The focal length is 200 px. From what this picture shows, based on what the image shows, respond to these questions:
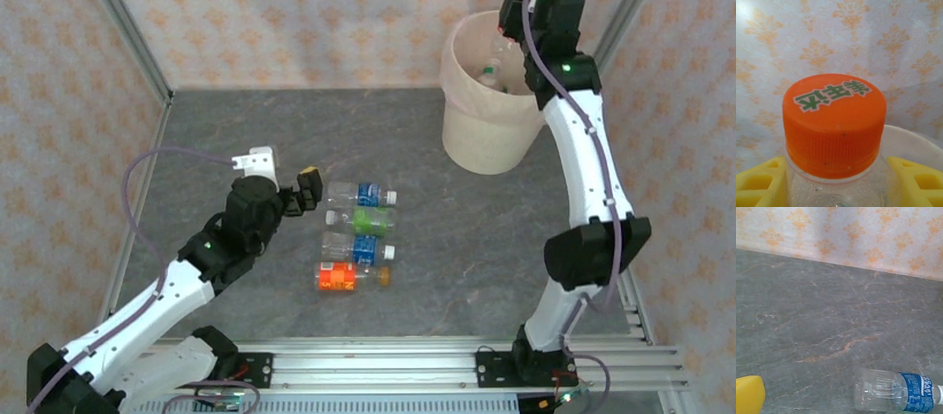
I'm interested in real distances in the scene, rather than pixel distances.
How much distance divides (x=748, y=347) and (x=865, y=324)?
0.236m

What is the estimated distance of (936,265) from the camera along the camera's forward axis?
60.0 cm

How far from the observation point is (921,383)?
11.56 inches

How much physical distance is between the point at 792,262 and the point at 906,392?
16.77 inches

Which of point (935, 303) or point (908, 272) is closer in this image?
point (935, 303)

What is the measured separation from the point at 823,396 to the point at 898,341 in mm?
199

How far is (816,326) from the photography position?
1.352ft

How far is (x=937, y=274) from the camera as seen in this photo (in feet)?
2.040

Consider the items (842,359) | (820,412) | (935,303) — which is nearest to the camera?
(820,412)

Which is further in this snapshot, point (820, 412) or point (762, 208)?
point (762, 208)

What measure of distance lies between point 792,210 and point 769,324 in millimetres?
286

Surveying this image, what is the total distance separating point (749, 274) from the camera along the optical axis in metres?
0.482

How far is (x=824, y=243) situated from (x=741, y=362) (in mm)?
366

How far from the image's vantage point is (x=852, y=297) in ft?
1.607

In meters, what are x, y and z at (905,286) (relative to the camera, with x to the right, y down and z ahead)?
(0.197, -0.071, 0.564)

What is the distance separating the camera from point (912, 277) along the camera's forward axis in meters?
0.601

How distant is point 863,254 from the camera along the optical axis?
57.3 centimetres

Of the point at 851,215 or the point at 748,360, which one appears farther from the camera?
the point at 851,215

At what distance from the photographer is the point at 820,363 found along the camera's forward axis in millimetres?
358

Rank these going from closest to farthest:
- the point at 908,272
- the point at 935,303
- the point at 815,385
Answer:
1. the point at 815,385
2. the point at 935,303
3. the point at 908,272

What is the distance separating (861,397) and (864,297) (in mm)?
270

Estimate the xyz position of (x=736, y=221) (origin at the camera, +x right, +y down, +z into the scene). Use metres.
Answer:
(-0.254, -0.220, 0.512)

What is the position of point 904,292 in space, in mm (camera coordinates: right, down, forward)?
(185, -50, 541)
